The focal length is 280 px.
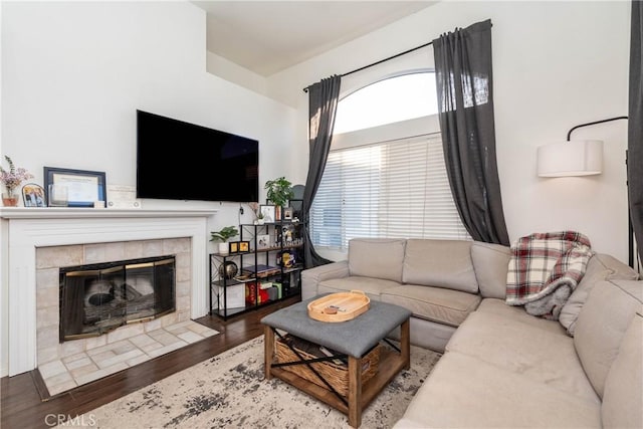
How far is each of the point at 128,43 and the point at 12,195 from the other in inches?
62.7

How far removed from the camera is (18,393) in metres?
1.71

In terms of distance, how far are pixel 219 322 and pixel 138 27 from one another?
292cm

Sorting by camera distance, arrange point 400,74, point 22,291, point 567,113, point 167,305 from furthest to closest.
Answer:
1. point 400,74
2. point 167,305
3. point 567,113
4. point 22,291

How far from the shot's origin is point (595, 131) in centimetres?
219

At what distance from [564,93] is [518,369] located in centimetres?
231

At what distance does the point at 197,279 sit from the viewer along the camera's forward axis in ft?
9.73

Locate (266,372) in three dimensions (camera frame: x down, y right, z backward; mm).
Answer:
(1027, -357, -1834)

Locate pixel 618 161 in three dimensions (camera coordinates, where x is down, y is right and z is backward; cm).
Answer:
(-40, 222, -211)

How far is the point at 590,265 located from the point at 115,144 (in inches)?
144

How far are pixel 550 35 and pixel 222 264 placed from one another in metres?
3.75

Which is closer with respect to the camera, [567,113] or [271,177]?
[567,113]

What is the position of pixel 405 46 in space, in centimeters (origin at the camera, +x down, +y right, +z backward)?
(-191, 95, -321)

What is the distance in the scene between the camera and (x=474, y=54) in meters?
2.68

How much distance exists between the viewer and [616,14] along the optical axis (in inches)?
83.6

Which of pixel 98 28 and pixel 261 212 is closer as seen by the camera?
pixel 98 28

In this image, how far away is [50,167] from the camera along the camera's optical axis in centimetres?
212

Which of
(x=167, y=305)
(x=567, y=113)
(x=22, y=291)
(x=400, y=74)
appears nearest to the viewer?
(x=22, y=291)

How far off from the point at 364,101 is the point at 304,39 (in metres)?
1.10

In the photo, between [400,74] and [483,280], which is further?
[400,74]

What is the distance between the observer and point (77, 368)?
1.98 m

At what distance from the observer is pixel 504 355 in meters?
1.32

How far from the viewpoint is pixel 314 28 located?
3.42 meters
